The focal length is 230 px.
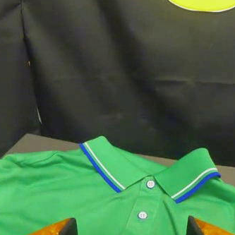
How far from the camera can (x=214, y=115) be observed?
790 mm

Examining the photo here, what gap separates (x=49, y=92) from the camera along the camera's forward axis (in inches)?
34.13

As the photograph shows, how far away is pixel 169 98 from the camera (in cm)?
82.5

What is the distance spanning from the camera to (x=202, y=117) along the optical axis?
2.657ft

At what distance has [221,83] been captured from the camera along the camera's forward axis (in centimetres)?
73.7

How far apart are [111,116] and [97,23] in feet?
1.343

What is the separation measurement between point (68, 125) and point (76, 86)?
0.652ft

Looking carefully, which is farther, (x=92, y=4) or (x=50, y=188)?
(x=92, y=4)

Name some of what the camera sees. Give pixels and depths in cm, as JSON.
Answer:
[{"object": "counter", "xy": [230, 174], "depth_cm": 28.6}, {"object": "green shirt", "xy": [131, 221], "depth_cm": 20.5}]

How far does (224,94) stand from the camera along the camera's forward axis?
74.7 cm

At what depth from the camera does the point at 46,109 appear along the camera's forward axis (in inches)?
36.35

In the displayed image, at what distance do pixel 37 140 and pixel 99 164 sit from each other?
0.603 feet

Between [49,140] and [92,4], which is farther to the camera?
[92,4]

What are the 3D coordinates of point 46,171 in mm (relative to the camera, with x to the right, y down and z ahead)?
(-90, 76, 277)

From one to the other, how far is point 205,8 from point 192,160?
66.6 centimetres

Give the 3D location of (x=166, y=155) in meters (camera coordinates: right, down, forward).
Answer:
(0.204, 0.181, 0.933)

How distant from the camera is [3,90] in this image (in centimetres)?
75.9

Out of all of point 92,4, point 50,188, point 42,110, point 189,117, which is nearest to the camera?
point 50,188
